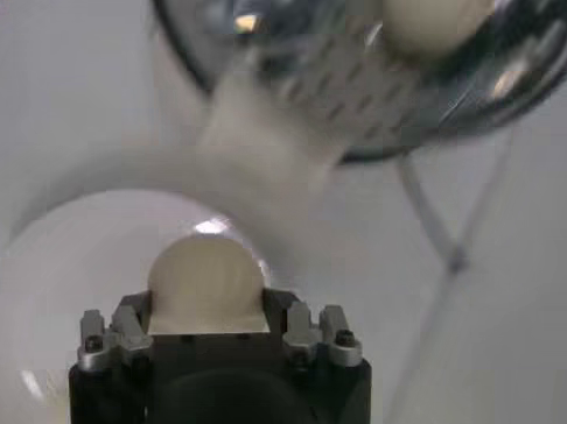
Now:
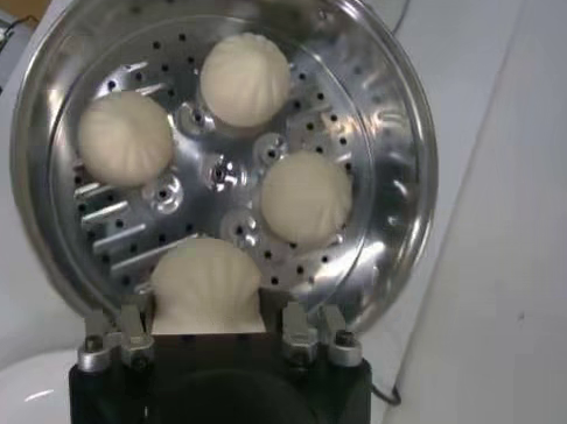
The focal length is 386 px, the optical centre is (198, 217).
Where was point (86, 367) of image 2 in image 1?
on the gripper
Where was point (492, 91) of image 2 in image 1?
out of view
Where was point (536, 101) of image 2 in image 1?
out of view
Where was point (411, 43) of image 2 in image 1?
out of view
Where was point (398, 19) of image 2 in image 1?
out of view
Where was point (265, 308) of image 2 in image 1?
on the gripper
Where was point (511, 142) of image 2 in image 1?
out of view
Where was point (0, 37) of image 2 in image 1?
out of view
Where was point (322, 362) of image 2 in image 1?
on the gripper
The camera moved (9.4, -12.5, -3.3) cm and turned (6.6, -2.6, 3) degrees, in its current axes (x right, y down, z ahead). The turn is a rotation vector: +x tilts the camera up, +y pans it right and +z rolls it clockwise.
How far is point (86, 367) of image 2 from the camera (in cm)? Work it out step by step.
Same point in image 1: it moves with the camera, so can't triangulate
Depth ~ 14.4 cm
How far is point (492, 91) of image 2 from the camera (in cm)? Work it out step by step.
Same point in image 1: out of view, so can't triangulate
Depth ~ 53.6 cm
